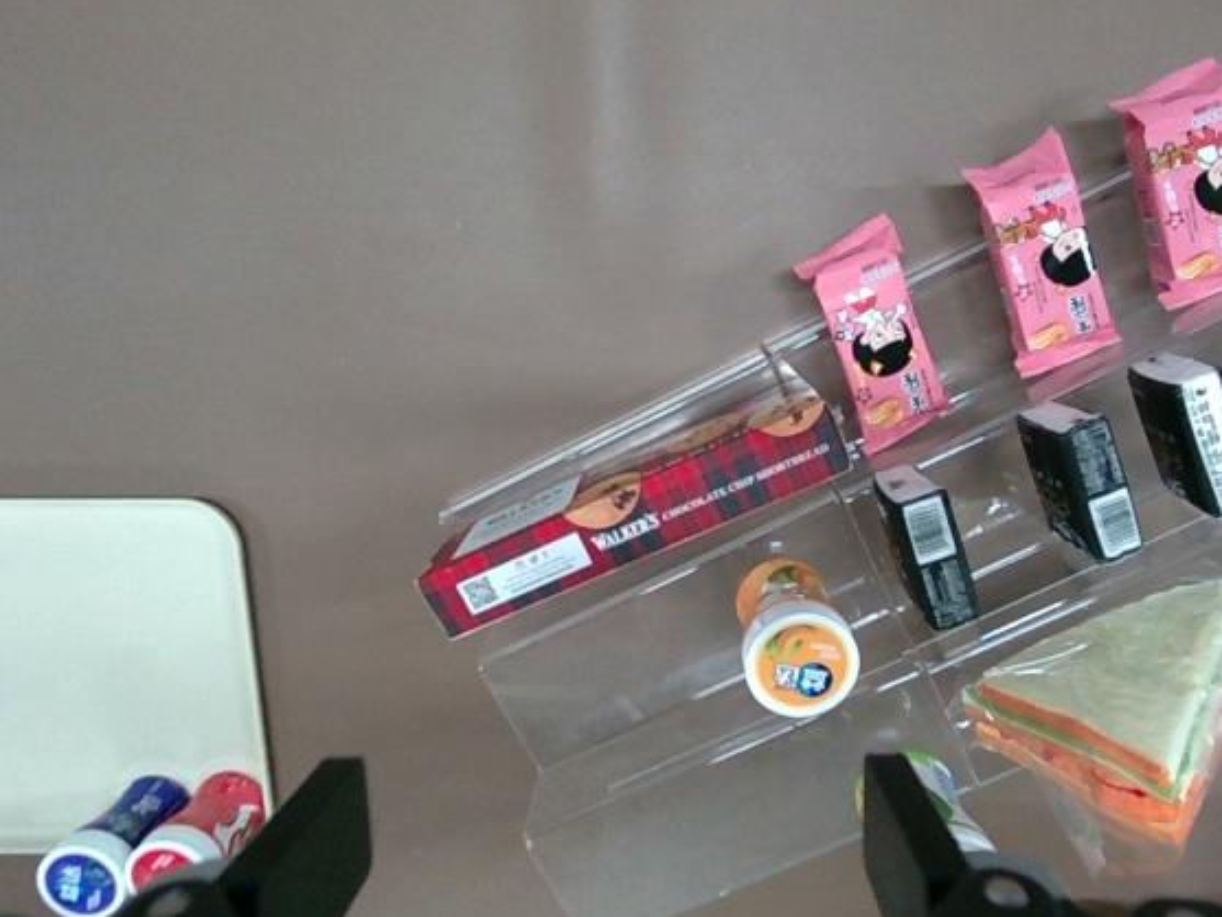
Which way, right or left in the camera view, would the orange-capped bottle located at (793, 643) need to slide to close the horizontal gap with the sandwich?
Answer: right
Seen from the camera, which direction should I sweep my arm to get from the sandwich over to the orange-capped bottle located at (793, 643): right or left?
Answer: left
